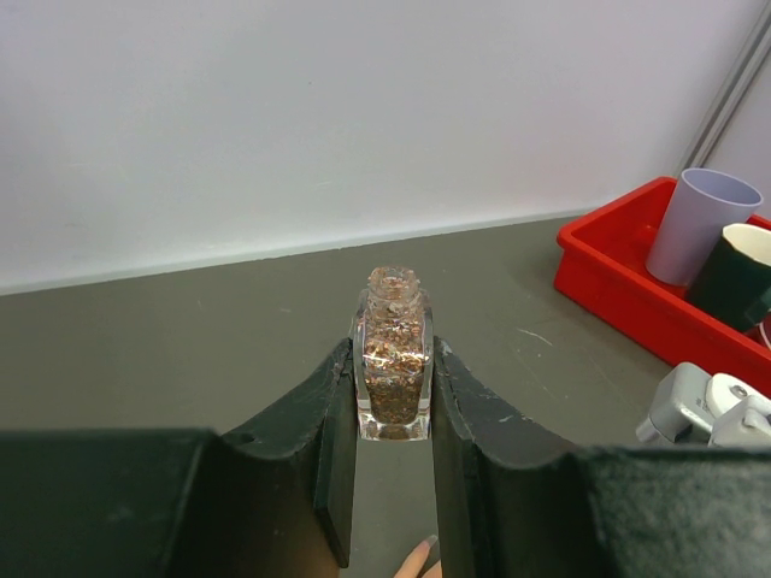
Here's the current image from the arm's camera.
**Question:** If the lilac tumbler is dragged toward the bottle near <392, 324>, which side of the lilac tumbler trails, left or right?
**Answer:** right

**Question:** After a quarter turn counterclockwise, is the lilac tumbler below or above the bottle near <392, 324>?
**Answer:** above

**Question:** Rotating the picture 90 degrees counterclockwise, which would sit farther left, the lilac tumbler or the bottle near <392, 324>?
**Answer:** the lilac tumbler

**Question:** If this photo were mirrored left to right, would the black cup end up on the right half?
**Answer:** no

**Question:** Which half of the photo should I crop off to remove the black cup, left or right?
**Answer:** right

